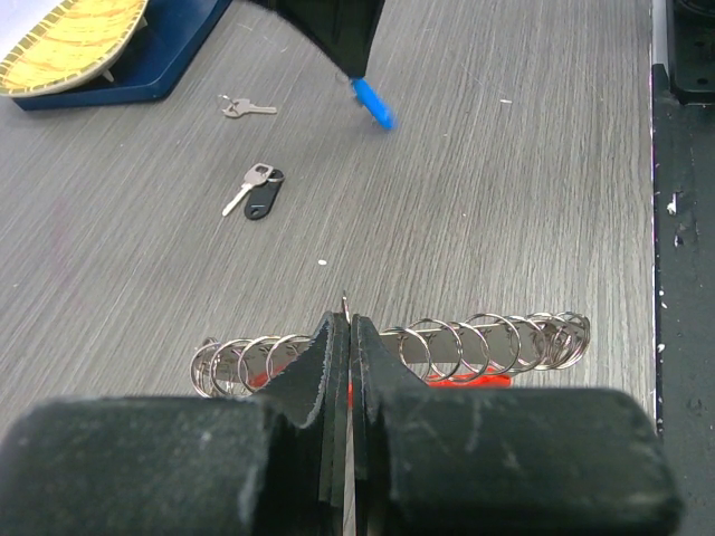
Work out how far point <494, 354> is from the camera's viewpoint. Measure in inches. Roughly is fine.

6in

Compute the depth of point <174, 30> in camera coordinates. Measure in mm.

499mm

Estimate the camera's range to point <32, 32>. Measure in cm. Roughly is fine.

51cm

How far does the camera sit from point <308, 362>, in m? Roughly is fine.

0.10m

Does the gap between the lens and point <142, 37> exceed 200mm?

yes

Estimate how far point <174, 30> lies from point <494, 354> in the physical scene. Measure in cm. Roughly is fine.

53cm

